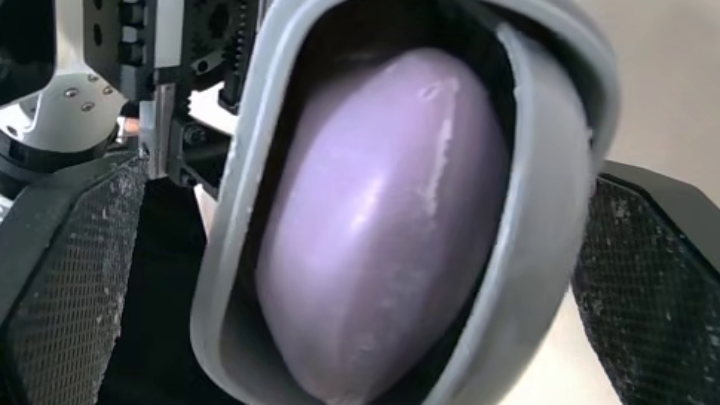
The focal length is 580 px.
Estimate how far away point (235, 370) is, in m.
0.075
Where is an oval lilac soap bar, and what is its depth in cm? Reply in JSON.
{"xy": [380, 233], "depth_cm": 5.8}
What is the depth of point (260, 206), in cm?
7.3
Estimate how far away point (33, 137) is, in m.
0.273
